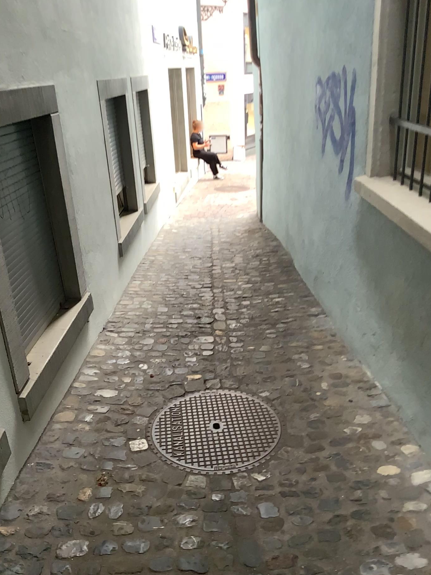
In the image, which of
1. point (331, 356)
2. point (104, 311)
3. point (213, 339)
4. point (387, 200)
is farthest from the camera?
point (104, 311)

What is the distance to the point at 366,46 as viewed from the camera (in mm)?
2733

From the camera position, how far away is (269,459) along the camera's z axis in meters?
2.40

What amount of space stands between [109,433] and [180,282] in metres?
2.23

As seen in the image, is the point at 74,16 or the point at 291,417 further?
the point at 74,16

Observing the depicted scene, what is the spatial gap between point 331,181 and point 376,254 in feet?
3.30

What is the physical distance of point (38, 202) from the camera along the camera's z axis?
2862mm

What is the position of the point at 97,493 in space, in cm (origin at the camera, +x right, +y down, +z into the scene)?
(-52, 90, 220)

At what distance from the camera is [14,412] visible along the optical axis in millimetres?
2180

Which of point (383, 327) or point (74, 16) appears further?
point (74, 16)

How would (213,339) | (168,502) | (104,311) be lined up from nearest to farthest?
(168,502)
(213,339)
(104,311)

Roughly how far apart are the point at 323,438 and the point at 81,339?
1618mm

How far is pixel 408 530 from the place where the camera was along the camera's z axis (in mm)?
1944

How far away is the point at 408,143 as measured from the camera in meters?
2.71

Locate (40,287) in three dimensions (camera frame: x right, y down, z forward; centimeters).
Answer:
(-98, 0, 281)

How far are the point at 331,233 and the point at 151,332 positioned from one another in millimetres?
1523

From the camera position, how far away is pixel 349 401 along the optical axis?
277 cm

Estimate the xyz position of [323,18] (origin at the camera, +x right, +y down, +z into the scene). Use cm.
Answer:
(77, -191, 353)

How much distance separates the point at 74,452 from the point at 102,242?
181 centimetres

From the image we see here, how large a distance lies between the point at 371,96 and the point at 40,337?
2.24 metres

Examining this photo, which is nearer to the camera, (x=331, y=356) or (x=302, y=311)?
(x=331, y=356)

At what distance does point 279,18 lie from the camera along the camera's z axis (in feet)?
16.1

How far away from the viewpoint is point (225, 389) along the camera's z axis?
3.02 m
